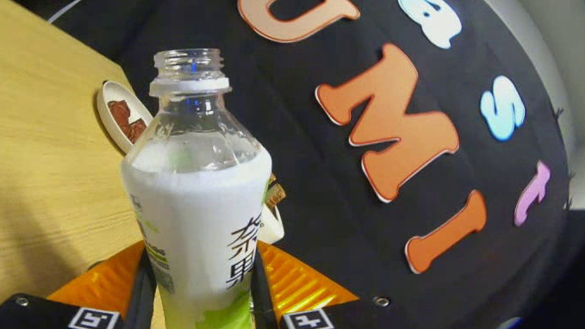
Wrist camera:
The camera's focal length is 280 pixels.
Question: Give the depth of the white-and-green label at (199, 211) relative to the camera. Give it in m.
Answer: Around 0.084 m.

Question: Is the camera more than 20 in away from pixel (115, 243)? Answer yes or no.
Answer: No

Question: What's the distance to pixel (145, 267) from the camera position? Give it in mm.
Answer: That's 108 mm.

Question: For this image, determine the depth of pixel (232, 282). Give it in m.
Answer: Maybe 0.111 m.

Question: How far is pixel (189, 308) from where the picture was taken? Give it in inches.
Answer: Maybe 4.4 in.

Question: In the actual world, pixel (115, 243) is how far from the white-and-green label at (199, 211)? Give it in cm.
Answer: About 20.9 cm, straight-line.

